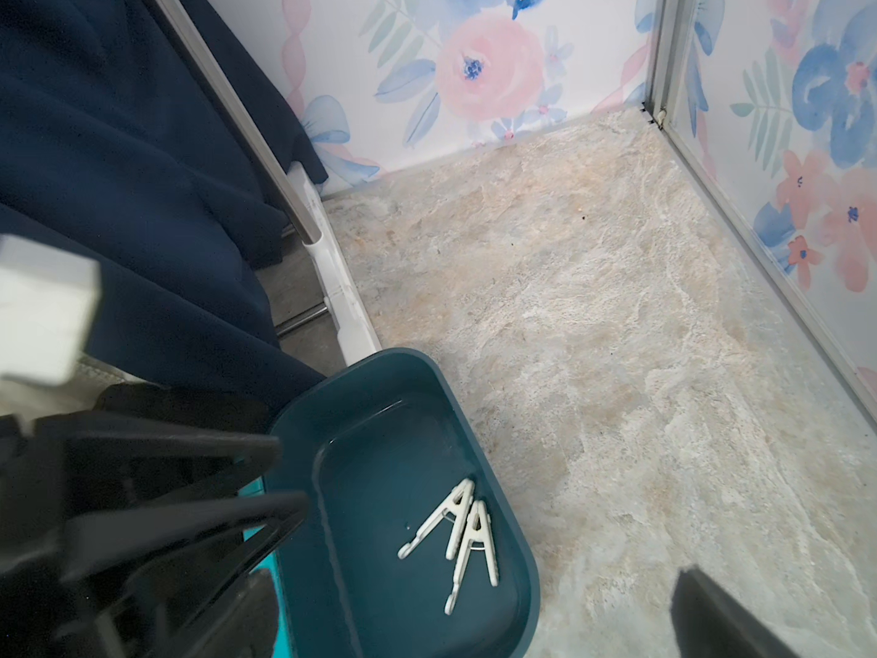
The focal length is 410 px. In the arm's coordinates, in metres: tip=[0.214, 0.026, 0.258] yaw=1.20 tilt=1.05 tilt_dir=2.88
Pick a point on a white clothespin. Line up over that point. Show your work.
White clothespin: pixel (475, 521)
Going straight down, the gripper lands at: (550, 630)
Error right in the picture: about -0.054 m
Error up in the picture: about 0.071 m
Picture right, in the arm's axes = (cos(yaw), sin(yaw)) = (cos(1.20), sin(1.20)) = (0.362, 0.932)
Picture up, in the arm's axes = (-sin(yaw), cos(yaw)) = (-0.932, 0.362)
Move = error right * picture right + error up * picture up = -0.054 * (0.362, 0.932) + 0.071 * (-0.932, 0.362) = (-0.086, -0.025) m
Target = tip + move = (0.214, 0.026) + (-0.086, -0.025) = (0.128, 0.001) m
Distance to move = sqrt((-0.086)^2 + (-0.025)^2) = 0.090 m
Lined up to begin with (within 0.02 m)? 0.090 >= 0.02, so no
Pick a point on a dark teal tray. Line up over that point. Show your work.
Dark teal tray: pixel (377, 436)
Going straight down, the gripper lands at: (550, 630)
Error right in the picture: about -0.153 m
Error up in the picture: about 0.147 m
Picture right, in the arm's axes = (cos(yaw), sin(yaw)) = (cos(1.20), sin(1.20)) = (0.362, 0.932)
Picture up, in the arm's axes = (-sin(yaw), cos(yaw)) = (-0.932, 0.362)
Move = error right * picture right + error up * picture up = -0.153 * (0.362, 0.932) + 0.147 * (-0.932, 0.362) = (-0.192, -0.089) m
Target = tip + move = (0.214, 0.026) + (-0.192, -0.089) = (0.022, -0.063) m
Distance to move = sqrt((-0.192)^2 + (-0.089)^2) = 0.212 m
Lined up to begin with (within 0.02 m)? 0.212 >= 0.02, so no
